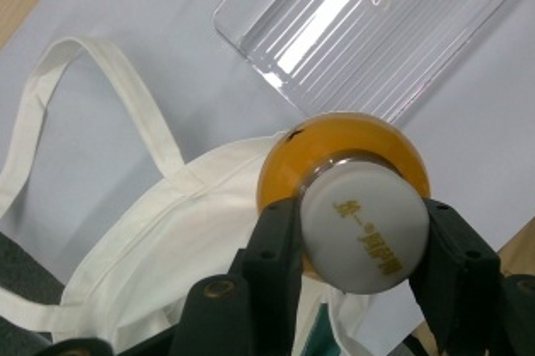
Would the long strap at (x=33, y=315) need a longer hook than the white cap at (x=363, y=213) to pull it in to the camera?
A: no B: yes
B
If this photo were printed and then turned round through a half circle, which side would the long strap at (x=33, y=315) be on, left or right?
A: right B: left
A
In this frame rotated by 180 degrees, is the white cap at (x=363, y=213) to the right or left of the long strap at (x=33, y=315)?
A: right B: left
B
Is it true that the white cap at (x=363, y=213) is anywhere but the right half of the image?
A: yes B: no
B
